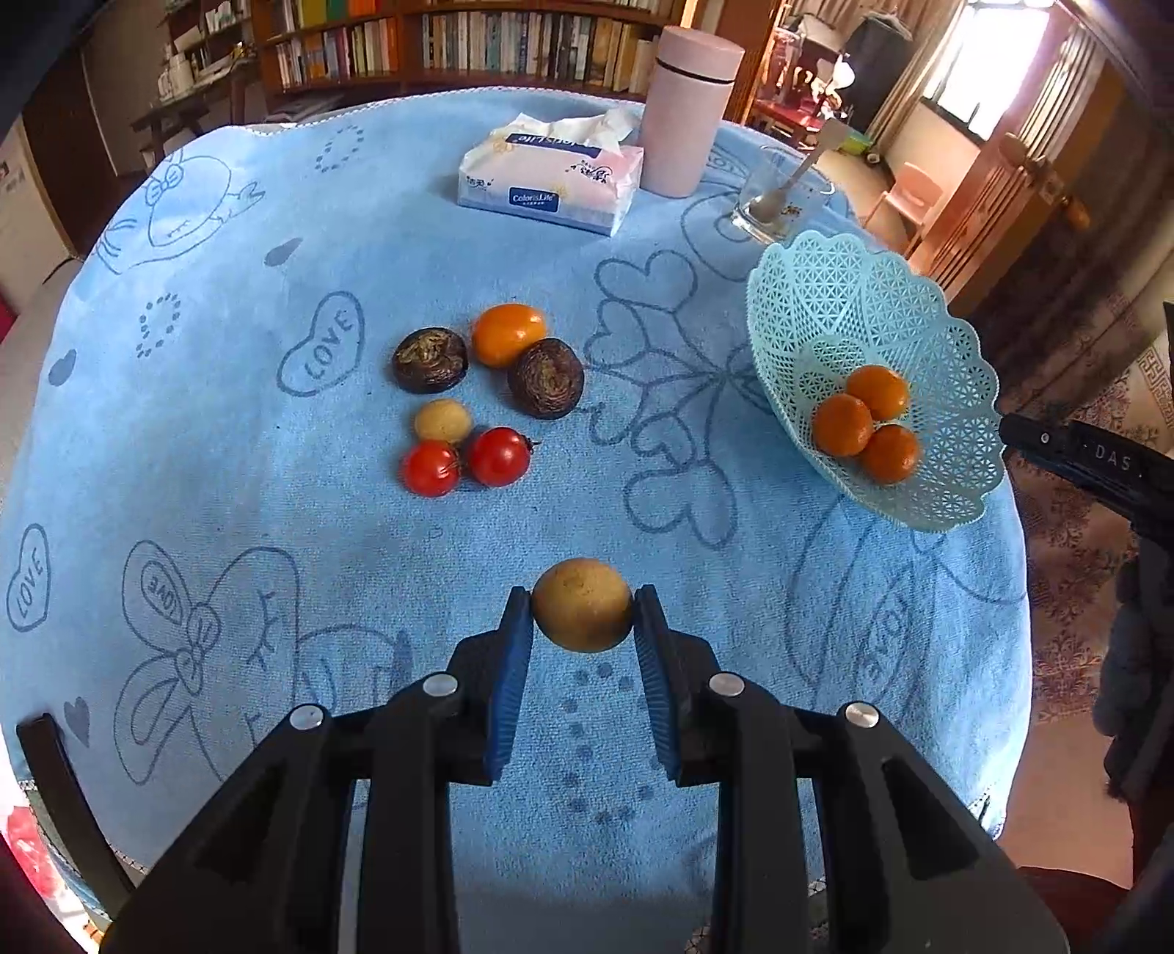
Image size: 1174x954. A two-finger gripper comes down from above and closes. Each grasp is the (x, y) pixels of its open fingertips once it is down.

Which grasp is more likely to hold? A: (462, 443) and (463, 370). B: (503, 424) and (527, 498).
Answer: B

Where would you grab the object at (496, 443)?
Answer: [[497, 420], [501, 512]]

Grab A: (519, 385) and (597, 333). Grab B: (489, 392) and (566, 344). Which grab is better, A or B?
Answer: B

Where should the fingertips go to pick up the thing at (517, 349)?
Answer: [[478, 395], [574, 343]]

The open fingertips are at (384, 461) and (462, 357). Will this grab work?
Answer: No

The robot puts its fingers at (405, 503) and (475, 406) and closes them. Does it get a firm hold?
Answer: Yes

